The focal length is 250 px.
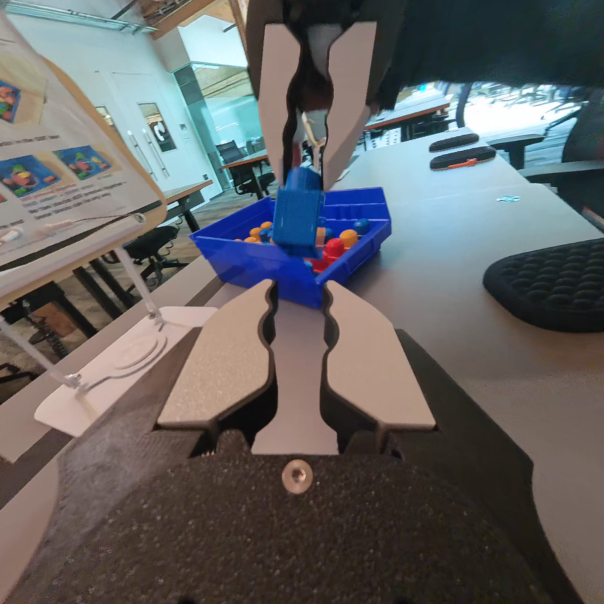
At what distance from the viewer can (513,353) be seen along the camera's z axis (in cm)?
22.8

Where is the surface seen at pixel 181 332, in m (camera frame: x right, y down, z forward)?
(-0.186, 0.048, 0.390)

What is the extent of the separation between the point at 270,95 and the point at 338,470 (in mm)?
211

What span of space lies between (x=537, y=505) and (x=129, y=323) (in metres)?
0.564

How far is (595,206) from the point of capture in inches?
28.65

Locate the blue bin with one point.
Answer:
(261, 261)

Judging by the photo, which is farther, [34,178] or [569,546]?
[34,178]

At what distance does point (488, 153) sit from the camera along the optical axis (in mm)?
757

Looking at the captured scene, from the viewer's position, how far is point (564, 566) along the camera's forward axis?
0.421ft

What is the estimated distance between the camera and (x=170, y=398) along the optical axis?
6.7 centimetres

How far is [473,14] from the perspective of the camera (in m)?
0.197

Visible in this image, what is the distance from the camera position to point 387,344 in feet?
0.285

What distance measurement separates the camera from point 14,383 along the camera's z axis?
5.666 ft

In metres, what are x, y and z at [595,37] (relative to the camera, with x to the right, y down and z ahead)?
(0.229, -0.206, 0.198)

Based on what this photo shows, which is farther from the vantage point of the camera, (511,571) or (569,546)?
(569,546)

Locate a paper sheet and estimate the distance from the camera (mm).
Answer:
[65,163], 297 mm

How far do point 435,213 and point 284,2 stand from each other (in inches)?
18.15

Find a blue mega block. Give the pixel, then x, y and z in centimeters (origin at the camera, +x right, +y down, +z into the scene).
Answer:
[297, 222], at (-0.3, -5.4, 17.3)

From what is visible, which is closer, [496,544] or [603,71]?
[496,544]

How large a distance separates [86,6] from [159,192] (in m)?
6.010
